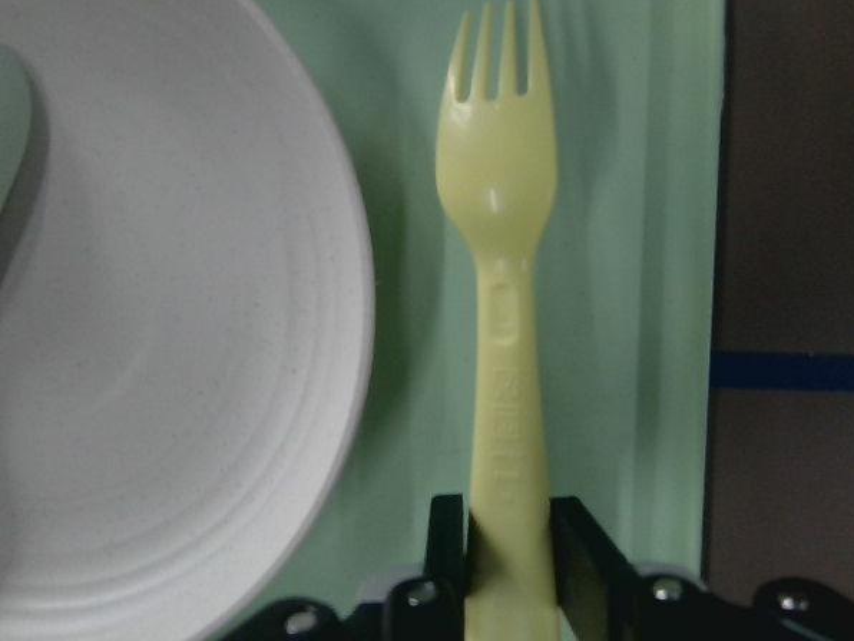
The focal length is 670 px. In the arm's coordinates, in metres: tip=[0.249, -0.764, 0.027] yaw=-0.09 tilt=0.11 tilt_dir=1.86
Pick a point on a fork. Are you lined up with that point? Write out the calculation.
Fork: at (502, 240)
Going straight down, the gripper lands at: (510, 538)
Error right in the picture ≈ 0.001 m
Error up in the picture ≈ 0.072 m
Picture right, in the arm's axes = (cos(yaw), sin(yaw)) = (cos(-0.09), sin(-0.09)) = (0.996, -0.090)
Picture up, in the arm's axes = (-sin(yaw), cos(yaw)) = (0.090, 0.996)
Move = error right · picture right + error up · picture up = 0.001 · (0.996, -0.090) + 0.072 · (0.090, 0.996) = (0.007, 0.072) m
Target = tip + move = (0.249, -0.764) + (0.007, 0.072) = (0.256, -0.692) m
Length of the move = √(0.007² + 0.072²) = 0.072 m
Lined up (within 0.02 m)? 0.072 ≥ 0.02, so no
